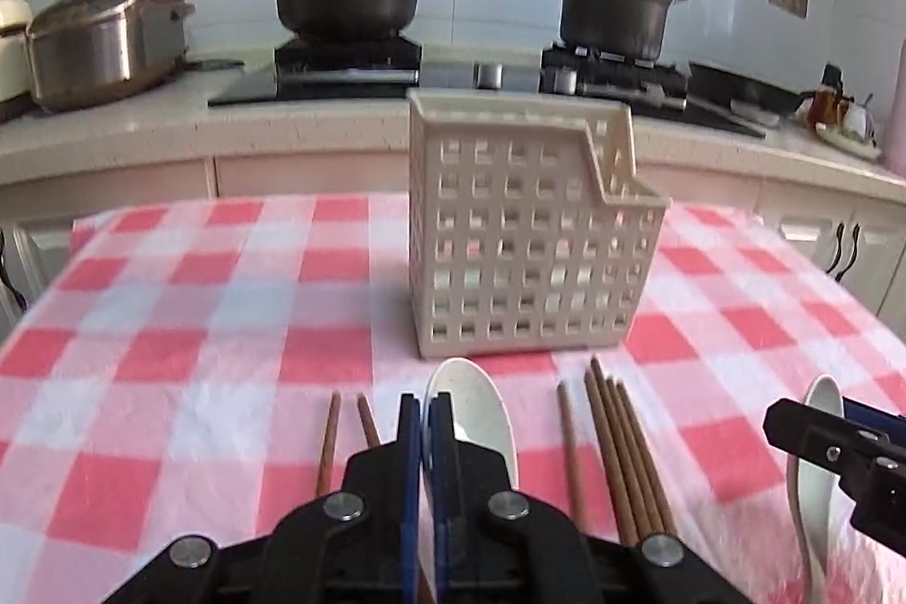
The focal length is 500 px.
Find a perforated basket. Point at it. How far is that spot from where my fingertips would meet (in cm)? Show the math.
Where the fingertips would meet: at (425, 417), depth ≈ 13.1 cm
Perforated basket: at (525, 227), depth ≈ 25.6 cm
Ahead = object depth - fingertip depth = 25.6 - 13.1 = 12.5 cm
Right of the fingertips ≈ 5.3 cm
Down from the fingertips ≈ -6.7 cm
Distance = sqrt(ahead^2 + right^2 + down^2) = sqrt(12.5^2 + 5.3^2 + (-6.7)^2) = 15.1 cm
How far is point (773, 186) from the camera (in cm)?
59.3
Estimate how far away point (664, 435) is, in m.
0.246
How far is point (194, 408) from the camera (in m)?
0.252
